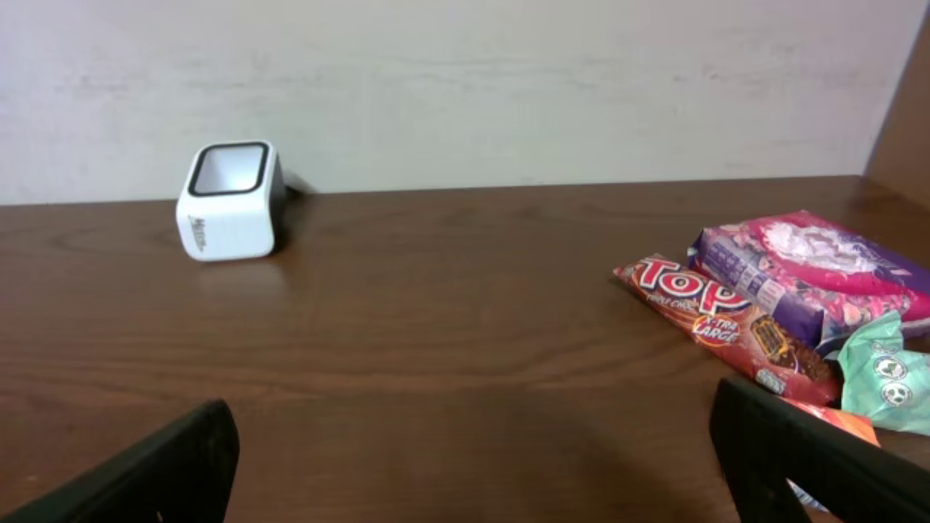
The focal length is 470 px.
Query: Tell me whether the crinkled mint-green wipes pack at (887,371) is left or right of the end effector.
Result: right
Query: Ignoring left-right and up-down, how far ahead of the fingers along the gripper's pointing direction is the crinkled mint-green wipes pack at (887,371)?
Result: approx. 14.8 centimeters
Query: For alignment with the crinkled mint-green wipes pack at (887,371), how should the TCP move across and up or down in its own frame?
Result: 24.4 centimeters right, 9.9 centimeters down
